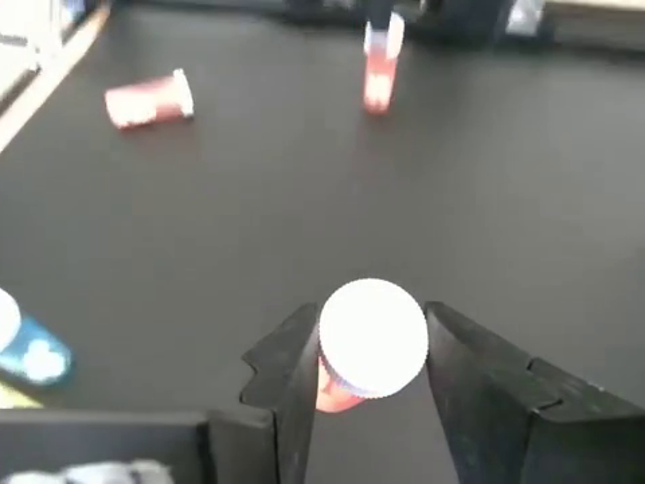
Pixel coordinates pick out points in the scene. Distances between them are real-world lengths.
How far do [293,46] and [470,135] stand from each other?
0.19 meters

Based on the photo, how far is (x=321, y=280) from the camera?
276 mm

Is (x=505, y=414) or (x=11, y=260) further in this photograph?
(x=11, y=260)

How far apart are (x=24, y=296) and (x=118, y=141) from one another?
13.8 cm

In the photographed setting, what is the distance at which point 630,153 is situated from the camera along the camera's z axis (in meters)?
0.34

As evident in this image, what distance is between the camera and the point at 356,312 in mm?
102

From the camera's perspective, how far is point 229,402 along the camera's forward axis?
2.32 inches

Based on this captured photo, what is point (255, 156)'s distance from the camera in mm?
336

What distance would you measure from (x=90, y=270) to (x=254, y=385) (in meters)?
0.26

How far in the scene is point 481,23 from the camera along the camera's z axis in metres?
0.40

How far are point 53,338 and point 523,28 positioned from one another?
44.7 cm

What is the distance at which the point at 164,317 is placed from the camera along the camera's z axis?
0.855ft

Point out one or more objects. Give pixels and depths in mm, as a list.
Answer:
- pink bottle (368,343): 98 mm

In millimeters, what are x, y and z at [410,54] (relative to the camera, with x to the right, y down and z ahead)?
(84, -179, 413)

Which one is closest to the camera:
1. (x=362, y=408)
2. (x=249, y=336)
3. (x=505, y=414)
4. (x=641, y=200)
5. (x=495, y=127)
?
(x=505, y=414)

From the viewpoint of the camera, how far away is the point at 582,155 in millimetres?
339

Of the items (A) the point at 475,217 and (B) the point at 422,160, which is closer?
(A) the point at 475,217

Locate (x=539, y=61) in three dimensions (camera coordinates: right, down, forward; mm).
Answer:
(206, -172, 408)
